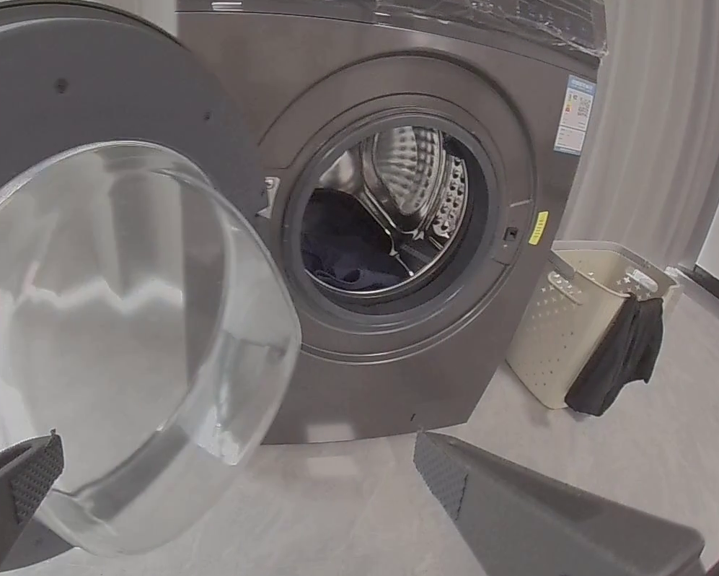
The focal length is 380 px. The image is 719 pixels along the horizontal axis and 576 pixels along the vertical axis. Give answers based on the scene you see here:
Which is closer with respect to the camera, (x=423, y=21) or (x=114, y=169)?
(x=114, y=169)

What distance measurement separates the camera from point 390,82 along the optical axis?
0.415 metres

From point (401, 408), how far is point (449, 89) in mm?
558

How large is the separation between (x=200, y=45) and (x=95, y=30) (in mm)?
216

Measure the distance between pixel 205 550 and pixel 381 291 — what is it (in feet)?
1.706

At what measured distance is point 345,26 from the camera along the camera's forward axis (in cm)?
35.5

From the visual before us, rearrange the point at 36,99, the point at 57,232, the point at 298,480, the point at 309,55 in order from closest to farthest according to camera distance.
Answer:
1. the point at 36,99
2. the point at 57,232
3. the point at 309,55
4. the point at 298,480

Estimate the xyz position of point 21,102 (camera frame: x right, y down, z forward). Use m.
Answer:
(-0.150, -0.087, 0.112)

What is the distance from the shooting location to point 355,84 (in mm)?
402

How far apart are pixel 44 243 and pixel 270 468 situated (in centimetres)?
63.8

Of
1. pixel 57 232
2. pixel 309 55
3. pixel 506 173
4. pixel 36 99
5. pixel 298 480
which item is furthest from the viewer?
pixel 298 480

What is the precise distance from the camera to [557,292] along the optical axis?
911mm

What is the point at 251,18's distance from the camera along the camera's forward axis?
31.7 cm

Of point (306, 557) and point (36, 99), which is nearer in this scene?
point (36, 99)

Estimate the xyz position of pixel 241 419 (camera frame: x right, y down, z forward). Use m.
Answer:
(-0.101, 0.123, 0.324)

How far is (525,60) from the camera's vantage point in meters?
0.446

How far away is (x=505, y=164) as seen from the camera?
53.1 centimetres

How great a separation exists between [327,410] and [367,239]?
36.0 cm

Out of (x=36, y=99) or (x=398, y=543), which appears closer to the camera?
(x=36, y=99)

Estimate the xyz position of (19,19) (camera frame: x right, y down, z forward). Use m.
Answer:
(-0.146, -0.126, 0.096)

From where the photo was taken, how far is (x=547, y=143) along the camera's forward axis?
0.527 meters

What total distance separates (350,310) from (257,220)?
0.800 feet

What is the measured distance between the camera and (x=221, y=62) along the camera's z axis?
0.332 metres
